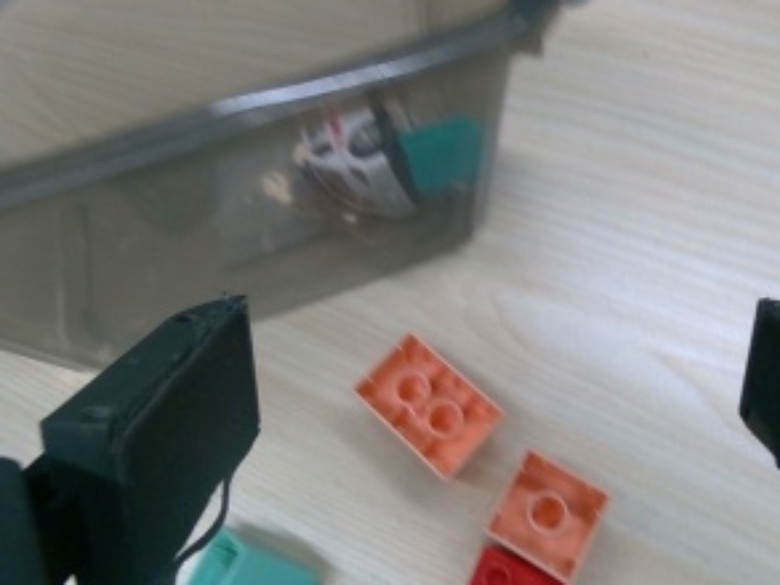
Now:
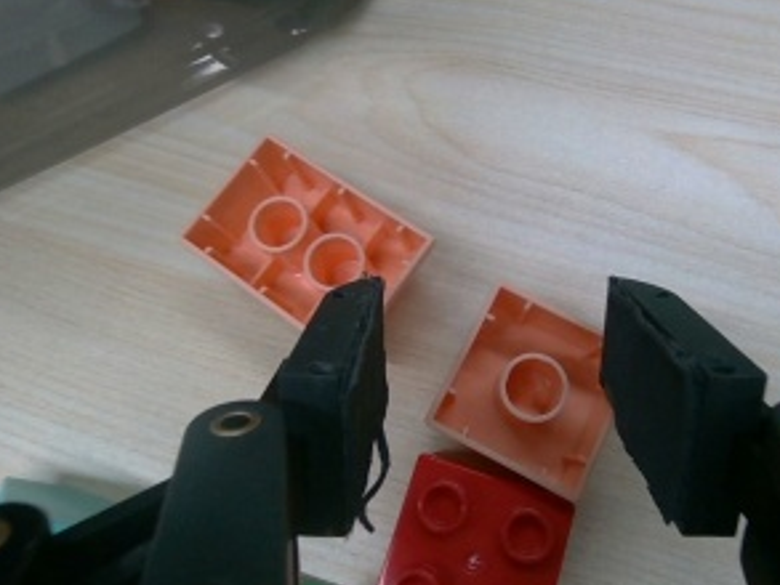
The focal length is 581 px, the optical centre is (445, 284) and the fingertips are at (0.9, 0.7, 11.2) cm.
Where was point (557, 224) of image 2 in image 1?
[581, 405]
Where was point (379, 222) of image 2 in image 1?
[474, 397]
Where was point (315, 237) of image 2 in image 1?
[432, 399]
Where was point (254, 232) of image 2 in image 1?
[396, 391]
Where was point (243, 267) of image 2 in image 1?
[387, 411]
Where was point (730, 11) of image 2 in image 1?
[709, 275]
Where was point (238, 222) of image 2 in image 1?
[385, 382]
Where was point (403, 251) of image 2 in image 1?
[485, 415]
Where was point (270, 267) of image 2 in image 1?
[403, 413]
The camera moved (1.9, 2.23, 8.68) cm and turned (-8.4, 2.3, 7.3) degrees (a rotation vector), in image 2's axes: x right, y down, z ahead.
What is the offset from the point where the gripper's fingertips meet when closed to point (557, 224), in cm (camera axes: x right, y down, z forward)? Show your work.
Match in image 1: (581, 405)
Lens distortion: small
Without the rotation = (581, 405) rotated by (8.4, -2.3, -7.3) degrees = (563, 302)
Disparity in y = 302 - 224 = 78 px
Pixels from centre = 302 - 284 = 18 px
Depth = (focal length · move down - pixels from centre · move ahead) / disparity = (581 · 2.23 - 18 · 8.68) / 78 = (1295.63 - 156.24) / 78 = 1139.39 / 78 = 14.6 cm
Right of the camera = (x - centre x) · depth / focal length = (557 - 445) · 14.6 / 581 = 2.8 cm
Down from the camera = (y - centre y) · depth / focal length = (224 - 284) · 14.6 / 581 = -1.5 cm
From the fingertips = (right, down, depth) - fingertips = (2.8, -1.5, 14.6) - (0.9, 0.7, 11.2) = (1.9, -2.2, 3.4) cm
Between the fingers? no
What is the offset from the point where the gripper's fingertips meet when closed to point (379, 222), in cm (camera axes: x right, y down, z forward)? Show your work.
Match in image 1: (474, 397)
Lens distortion: small
Without the rotation = (474, 397) rotated by (8.4, -2.3, -7.3) degrees = (459, 308)
Disparity in y = 308 - 222 = 86 px
Pixels from centre = 308 - 284 = 24 px
Depth = (focal length · move down - pixels from centre · move ahead) / disparity = (581 · 2.23 - 24 · 8.68) / 86 = (1295.63 - 208.32) / 86 = 1087.31 / 86 = 12.6 cm
Right of the camera = (x - centre x) · depth / focal length = (379 - 445) · 12.6 / 581 = -1.4 cm
Down from the camera = (y - centre y) · depth / focal length = (222 - 284) · 12.6 / 581 = -1.3 cm
From the fingertips = (right, down, depth) - fingertips = (-1.4, -1.3, 12.6) - (0.9, 0.7, 11.2) = (-2.3, -2.0, 1.4) cm
Between the fingers? no
